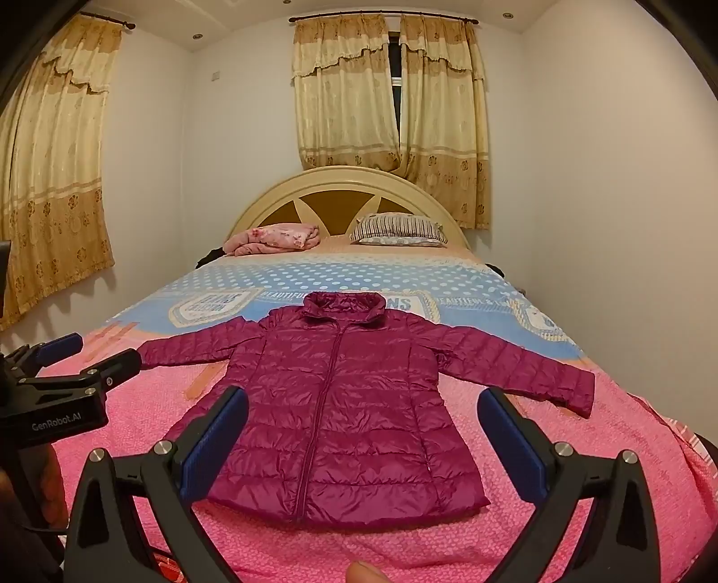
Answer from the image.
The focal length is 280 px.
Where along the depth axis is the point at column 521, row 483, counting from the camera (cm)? 7.0 cm
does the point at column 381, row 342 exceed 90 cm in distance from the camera No
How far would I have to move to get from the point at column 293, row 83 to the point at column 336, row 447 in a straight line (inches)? 91.6 in
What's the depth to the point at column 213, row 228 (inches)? 78.4 in
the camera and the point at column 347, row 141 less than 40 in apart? No
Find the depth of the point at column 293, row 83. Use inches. 60.5 in
